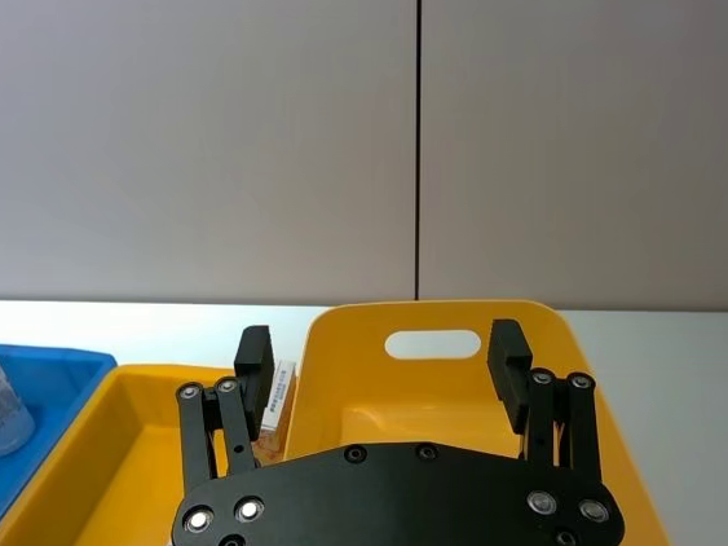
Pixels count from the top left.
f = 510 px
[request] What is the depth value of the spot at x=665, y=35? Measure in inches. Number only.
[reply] 16.8
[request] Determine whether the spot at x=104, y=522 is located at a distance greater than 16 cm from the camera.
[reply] Yes
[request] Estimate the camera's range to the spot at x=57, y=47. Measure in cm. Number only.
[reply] 46.8
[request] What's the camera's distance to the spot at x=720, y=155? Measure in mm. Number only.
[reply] 478
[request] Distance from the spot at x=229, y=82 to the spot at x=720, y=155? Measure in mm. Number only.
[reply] 465
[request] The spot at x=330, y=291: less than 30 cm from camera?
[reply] No
